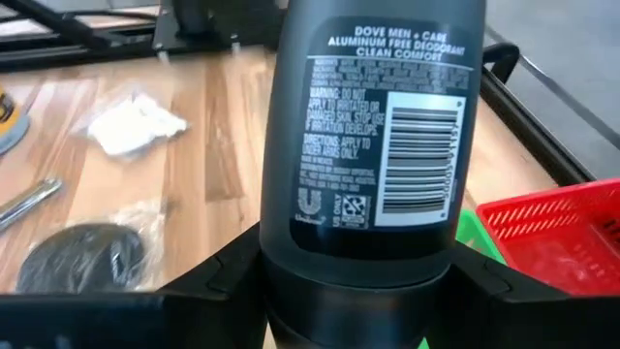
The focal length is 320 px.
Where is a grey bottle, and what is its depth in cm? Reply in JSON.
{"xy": [373, 126], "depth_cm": 5.6}
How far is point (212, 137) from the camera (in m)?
0.372
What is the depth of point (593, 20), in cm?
243.2
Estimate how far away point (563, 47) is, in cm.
221.0
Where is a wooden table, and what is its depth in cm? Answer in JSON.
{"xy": [223, 126], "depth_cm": 38.4}
